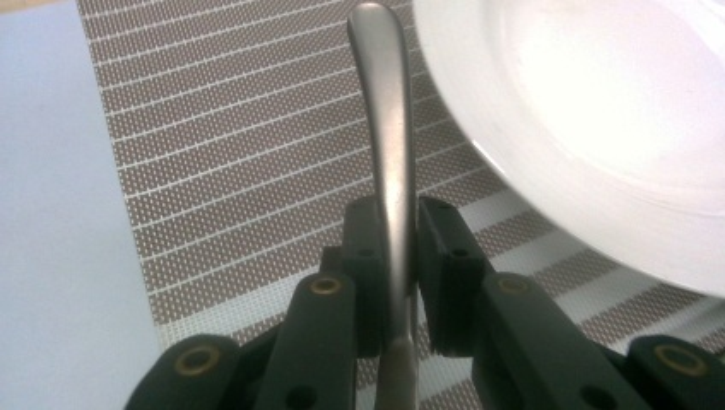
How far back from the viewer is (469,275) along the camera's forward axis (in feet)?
0.242

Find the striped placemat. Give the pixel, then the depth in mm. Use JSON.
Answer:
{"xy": [231, 161], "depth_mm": 147}

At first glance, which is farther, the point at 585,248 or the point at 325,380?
the point at 585,248

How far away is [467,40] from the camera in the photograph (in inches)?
5.31

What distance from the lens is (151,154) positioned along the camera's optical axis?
14.6 centimetres

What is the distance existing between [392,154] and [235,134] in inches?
3.24

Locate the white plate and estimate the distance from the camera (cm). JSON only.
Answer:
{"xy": [599, 128], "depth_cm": 15.4}

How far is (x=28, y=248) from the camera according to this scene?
0.132 m

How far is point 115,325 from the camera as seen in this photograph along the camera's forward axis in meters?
0.126

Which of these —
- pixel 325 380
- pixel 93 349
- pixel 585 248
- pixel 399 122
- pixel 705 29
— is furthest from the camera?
pixel 705 29

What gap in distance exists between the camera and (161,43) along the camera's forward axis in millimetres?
160

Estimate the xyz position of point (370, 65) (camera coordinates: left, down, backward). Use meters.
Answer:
(-0.002, -0.038, -0.100)

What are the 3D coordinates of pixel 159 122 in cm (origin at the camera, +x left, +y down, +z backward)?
(8.2, -3.4, -15.0)

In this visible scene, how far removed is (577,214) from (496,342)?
0.230 feet

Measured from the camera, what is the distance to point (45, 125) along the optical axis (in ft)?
0.479

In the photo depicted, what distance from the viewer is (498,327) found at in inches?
2.50

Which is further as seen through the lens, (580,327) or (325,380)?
(580,327)

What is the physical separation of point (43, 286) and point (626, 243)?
0.636 feet

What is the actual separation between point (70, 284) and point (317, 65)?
0.412 feet
